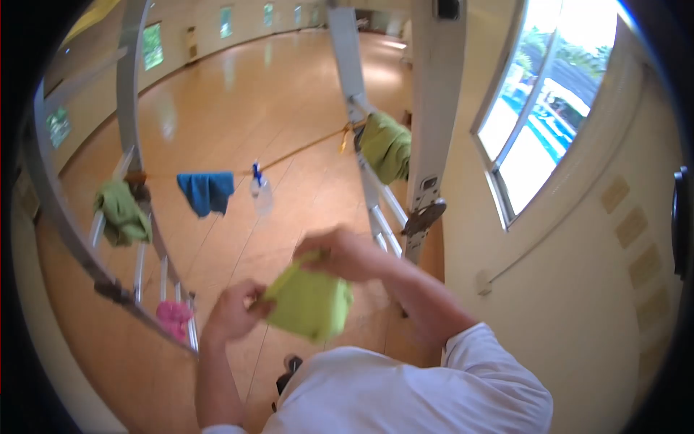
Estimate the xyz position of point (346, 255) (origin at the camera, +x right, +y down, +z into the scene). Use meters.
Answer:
(-0.006, 0.043, 0.298)

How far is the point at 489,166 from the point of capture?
1272mm

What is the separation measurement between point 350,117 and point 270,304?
1.732 ft

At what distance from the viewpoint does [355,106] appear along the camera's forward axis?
547mm

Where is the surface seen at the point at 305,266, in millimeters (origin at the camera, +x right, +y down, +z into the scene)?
(-68, 64, 321)

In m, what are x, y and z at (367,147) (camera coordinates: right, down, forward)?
(0.033, -0.155, 0.432)

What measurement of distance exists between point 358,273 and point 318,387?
197 millimetres

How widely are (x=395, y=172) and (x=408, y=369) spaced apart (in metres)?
0.338

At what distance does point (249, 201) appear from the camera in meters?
1.894

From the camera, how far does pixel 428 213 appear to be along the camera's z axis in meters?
0.479

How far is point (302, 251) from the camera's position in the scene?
0.312 metres

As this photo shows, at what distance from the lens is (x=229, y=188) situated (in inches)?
23.74

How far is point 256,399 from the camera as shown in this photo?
3.544ft

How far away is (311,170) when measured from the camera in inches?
90.02

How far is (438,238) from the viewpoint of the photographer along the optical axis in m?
1.956
